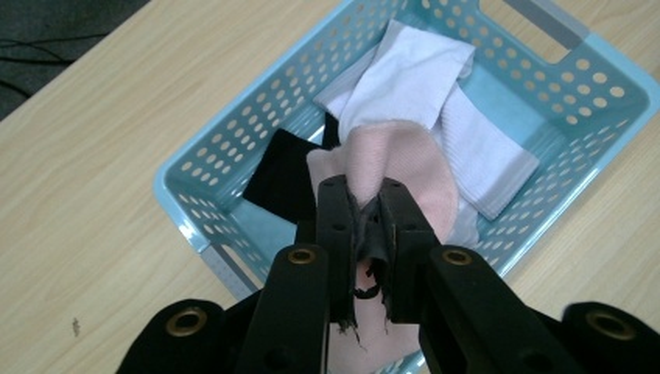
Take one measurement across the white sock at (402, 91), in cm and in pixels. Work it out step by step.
Physical size: about 7.2 cm
Edges: (366, 71), (437, 110)
Size in the image = sqrt((437 - 366)^2 + (110 - 71)^2) = 81 px
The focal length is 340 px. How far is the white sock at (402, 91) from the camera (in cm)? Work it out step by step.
Depth = focal length * physical size / size in the image = 340 * 7.2 / 81 = 30.2 cm
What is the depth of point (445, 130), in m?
0.293
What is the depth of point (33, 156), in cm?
33.3
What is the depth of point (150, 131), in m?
0.330
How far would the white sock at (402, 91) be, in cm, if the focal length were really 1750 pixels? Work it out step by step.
Depth = focal length * physical size / size in the image = 1750 * 7.2 / 81 = 155.6 cm
